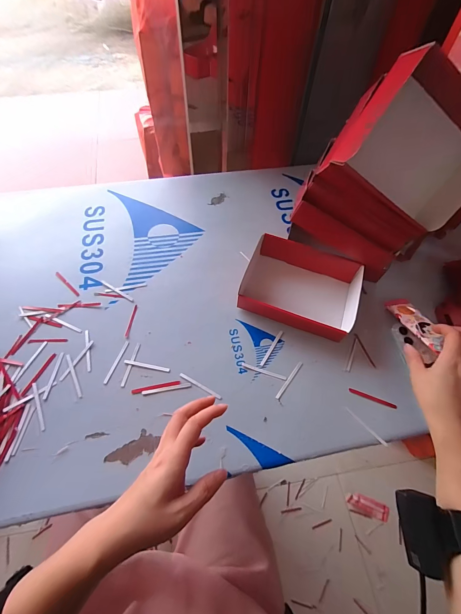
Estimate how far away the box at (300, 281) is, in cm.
47.7
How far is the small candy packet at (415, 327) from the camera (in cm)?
44.7
